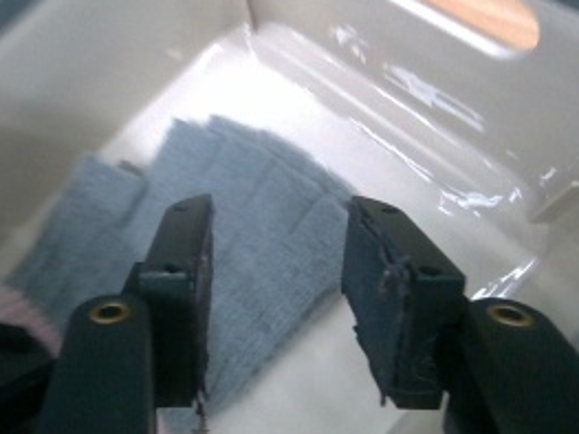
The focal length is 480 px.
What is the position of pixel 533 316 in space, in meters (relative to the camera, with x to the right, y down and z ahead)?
(0.036, 0.015, 0.076)

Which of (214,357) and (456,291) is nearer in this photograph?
(456,291)

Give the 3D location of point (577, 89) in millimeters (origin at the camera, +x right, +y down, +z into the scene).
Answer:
(82, -37, 148)

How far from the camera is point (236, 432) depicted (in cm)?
17.3

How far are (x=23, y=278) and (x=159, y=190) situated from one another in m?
0.062

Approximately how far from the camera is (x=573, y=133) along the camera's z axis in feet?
0.524

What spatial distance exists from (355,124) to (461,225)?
0.197 ft

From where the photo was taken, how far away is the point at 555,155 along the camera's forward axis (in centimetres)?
17.2

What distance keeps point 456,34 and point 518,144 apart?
0.047 meters

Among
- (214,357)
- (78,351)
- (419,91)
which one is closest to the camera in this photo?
(78,351)

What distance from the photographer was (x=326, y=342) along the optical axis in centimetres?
18.1

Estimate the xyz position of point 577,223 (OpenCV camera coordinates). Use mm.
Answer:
(94, 2, 170)

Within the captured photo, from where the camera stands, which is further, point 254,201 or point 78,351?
point 254,201

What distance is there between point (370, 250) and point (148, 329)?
47mm

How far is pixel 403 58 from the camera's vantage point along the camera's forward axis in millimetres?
191

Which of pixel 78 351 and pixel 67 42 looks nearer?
pixel 78 351

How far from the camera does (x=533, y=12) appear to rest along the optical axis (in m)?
0.139

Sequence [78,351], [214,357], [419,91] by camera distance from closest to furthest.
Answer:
[78,351]
[214,357]
[419,91]

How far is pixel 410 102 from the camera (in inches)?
8.19

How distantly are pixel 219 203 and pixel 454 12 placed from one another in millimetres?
103

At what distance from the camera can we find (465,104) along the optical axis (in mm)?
186

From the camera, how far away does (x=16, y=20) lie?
158mm

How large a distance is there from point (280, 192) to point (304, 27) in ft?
0.287
